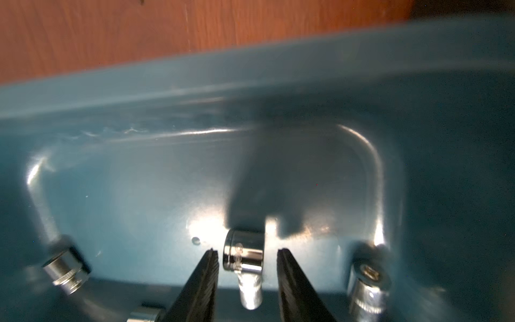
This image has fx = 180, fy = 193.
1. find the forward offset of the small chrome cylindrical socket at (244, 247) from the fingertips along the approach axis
0.5 cm.
